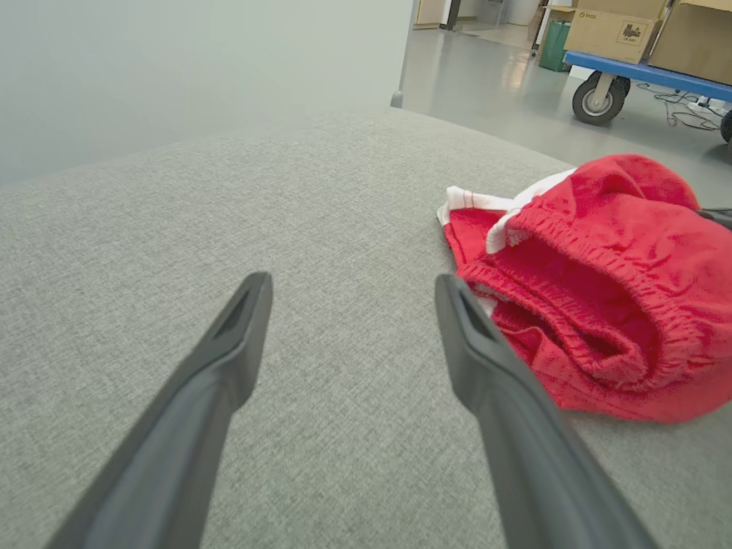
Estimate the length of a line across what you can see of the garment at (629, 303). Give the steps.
Real size ≈ 13.8 cm
Edge pixels: (601, 158), (653, 421)
Size in the image = √((653 − 601)² + (421 − 158)²) = 268 px
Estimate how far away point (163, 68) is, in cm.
60.0
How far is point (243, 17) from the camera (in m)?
0.663
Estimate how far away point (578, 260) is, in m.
0.191
